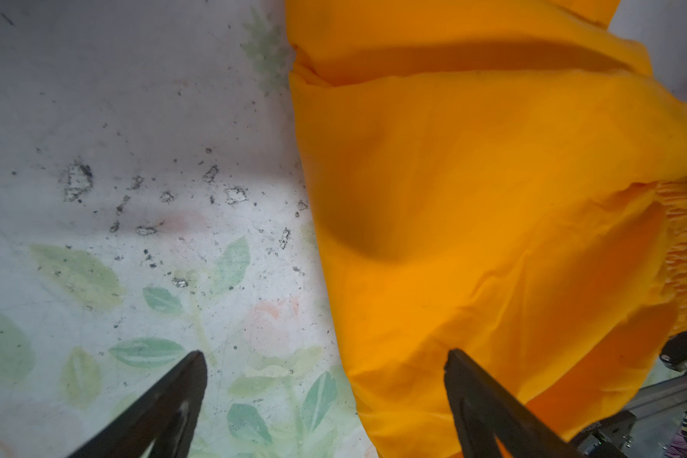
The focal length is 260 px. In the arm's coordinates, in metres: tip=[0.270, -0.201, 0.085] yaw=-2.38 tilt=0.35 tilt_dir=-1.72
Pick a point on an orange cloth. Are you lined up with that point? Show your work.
Orange cloth: pixel (500, 148)
Where the gripper would land: (292, 277)
Gap right in the image ~ 0.081 m
Gap up in the image ~ 0.073 m
Image right, in the arm's axes = (cos(yaw), sin(yaw)) = (cos(-2.38), sin(-2.38)) = (-0.724, -0.690)
Image up, in the arm's axes = (-sin(yaw), cos(yaw)) = (0.690, -0.724)
Move = gap right * image right + gap up * image up = 0.081 * (-0.724, -0.690) + 0.073 * (0.690, -0.724) = (-0.008, -0.109) m
New position = tip + move = (0.270, -0.201) + (-0.008, -0.109) = (0.262, -0.310) m
Distance to move = sqrt((-0.008)**2 + (-0.109)**2) = 0.109 m
Lined up (within 0.02 m)? 0.109 >= 0.02, so no
